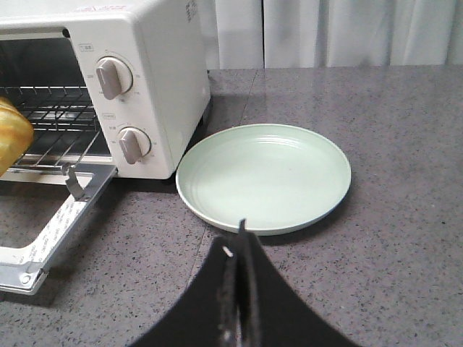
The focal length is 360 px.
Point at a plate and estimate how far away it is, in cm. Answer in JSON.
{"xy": [278, 176], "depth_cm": 42.6}
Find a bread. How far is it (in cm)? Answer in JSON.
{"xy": [17, 130], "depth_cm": 39.1}
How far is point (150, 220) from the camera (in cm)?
39.2
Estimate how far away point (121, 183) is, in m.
0.449
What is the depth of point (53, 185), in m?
0.457
